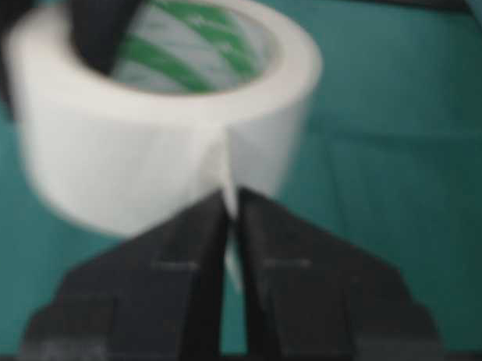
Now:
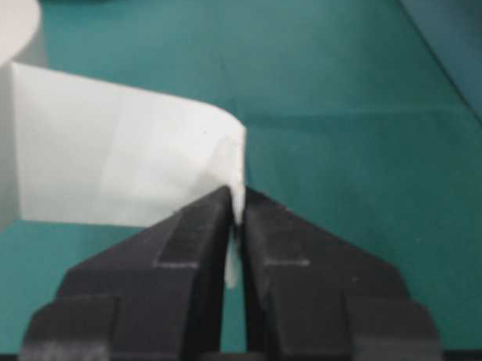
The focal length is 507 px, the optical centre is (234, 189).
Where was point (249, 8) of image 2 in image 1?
[334, 31]
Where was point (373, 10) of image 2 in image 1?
[454, 41]
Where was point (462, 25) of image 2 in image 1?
out of view
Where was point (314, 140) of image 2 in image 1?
[396, 161]
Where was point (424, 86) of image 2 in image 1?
out of view
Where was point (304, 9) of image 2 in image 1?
[387, 36]
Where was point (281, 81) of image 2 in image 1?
[365, 103]
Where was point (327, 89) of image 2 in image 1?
[408, 114]
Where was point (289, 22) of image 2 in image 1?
[372, 47]
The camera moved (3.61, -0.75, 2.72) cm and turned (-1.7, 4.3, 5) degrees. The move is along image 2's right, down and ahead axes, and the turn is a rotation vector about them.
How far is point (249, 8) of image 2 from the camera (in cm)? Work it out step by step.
Match in image 1: (334, 31)
Lens distortion: small
Without the rotation = (334, 31) rotated by (1.7, -4.3, -5) degrees = (281, 10)
Parallax in x = 281 - 249 = 32 px
Pixels from centre = 281 - 234 = 47 px
Depth = (focal length × move right - pixels from centre × move ahead) / parallax = (507 × 3.61 - 47 × 2.72) / 32 = (1830.27 - 127.84) / 32 = 1702.43 / 32 = 53.2 cm
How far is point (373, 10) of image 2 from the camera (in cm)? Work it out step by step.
Match in image 1: (454, 41)
Lens distortion: small
Without the rotation = (454, 41) rotated by (1.7, -4.3, -5) degrees = (398, 12)
Parallax in x = 398 - 373 = 25 px
Pixels from centre = 398 - 234 = 164 px
Depth = (focal length × move right - pixels from centre × move ahead) / parallax = (507 × 3.61 - 164 × 2.72) / 25 = (1830.27 - 446.08) / 25 = 1384.19 / 25 = 55.4 cm
